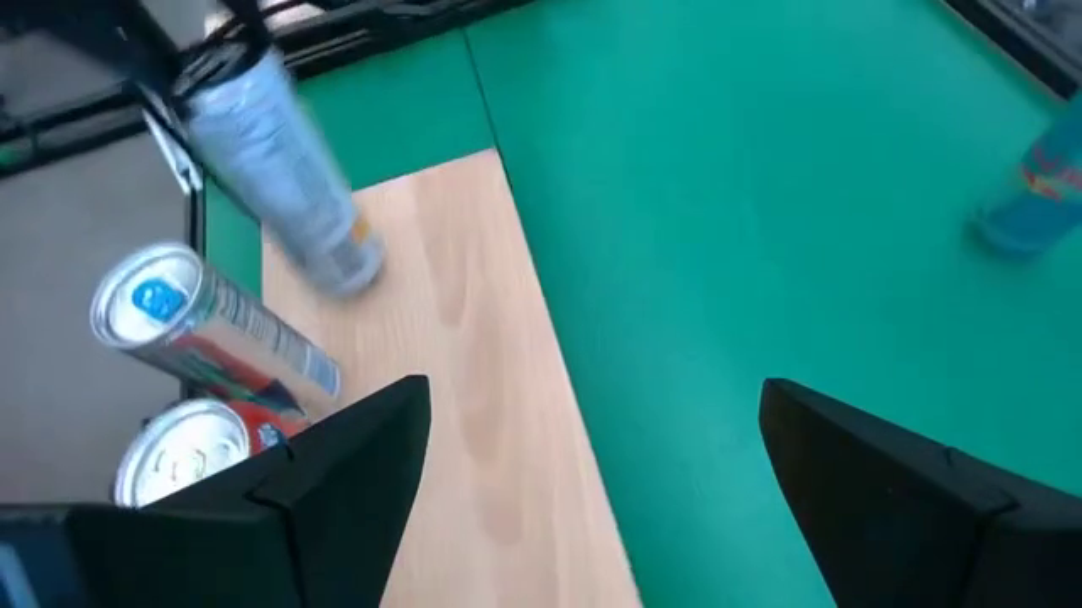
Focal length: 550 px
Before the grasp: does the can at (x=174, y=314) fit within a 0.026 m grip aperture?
no
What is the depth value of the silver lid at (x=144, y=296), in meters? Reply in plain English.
The silver lid at (x=144, y=296) sits 0.243 m from the camera.
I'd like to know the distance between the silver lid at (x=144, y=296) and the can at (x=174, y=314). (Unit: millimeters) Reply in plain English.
The estimated distance from the can at (x=174, y=314) to the silver lid at (x=144, y=296) is 18 mm.
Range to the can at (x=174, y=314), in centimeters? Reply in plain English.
Measured from the camera, the can at (x=174, y=314) is 24.0 cm away.
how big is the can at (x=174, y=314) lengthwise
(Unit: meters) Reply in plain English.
Lengthwise, the can at (x=174, y=314) comes in at around 0.135 m.
